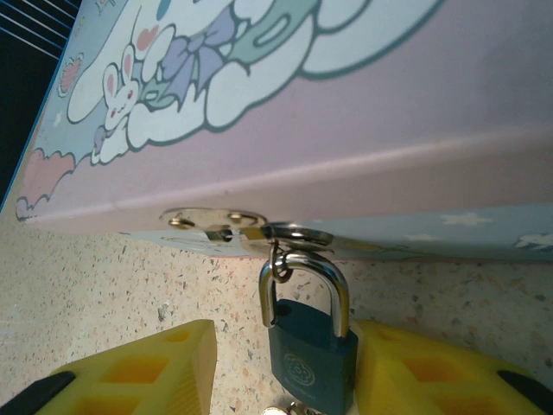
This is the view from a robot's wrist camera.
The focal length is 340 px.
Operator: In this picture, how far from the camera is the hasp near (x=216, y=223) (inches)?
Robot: 2.4 in.
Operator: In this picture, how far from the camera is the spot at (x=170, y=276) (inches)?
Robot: 6.8 in.
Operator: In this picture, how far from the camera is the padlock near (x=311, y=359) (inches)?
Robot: 3.2 in.
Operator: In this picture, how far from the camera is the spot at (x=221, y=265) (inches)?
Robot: 5.9 in.
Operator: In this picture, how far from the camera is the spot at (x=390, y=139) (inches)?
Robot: 1.2 in.
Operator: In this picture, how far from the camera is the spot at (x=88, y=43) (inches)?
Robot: 3.9 in.
